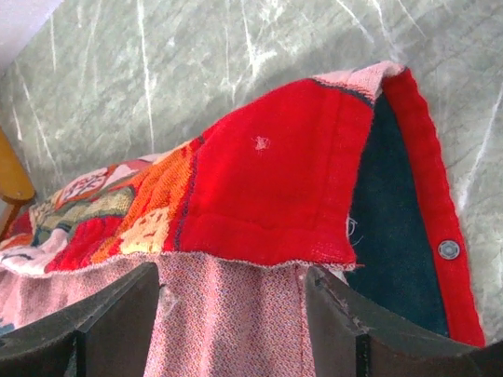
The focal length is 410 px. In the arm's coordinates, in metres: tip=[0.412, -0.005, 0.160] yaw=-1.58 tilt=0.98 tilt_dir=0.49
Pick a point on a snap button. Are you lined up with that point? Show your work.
Snap button: at (450, 247)
Going straight down, the gripper lands at: (256, 266)
Offset right in the picture: about 0.050 m
Offset up in the picture: about -0.001 m
Picture right, in the arm's axes = (cos(yaw), sin(yaw)) = (cos(-1.58), sin(-1.58)) = (-0.009, -1.000)
Picture up, in the arm's axes = (-sin(yaw), cos(yaw)) = (1.000, -0.009)
Move = offset right * picture right + offset up * picture up = 0.050 * (-0.009, -1.000) + (-0.001) * (1.000, -0.009) = (-0.001, -0.050) m
New position = tip + move = (0.412, -0.005) + (-0.001, -0.050) = (0.411, -0.055) m
Distance to move = sqrt((-0.001)^2 + (-0.050)^2) = 0.050 m
Lined up (within 0.02 m)? 0.050 >= 0.02, so no
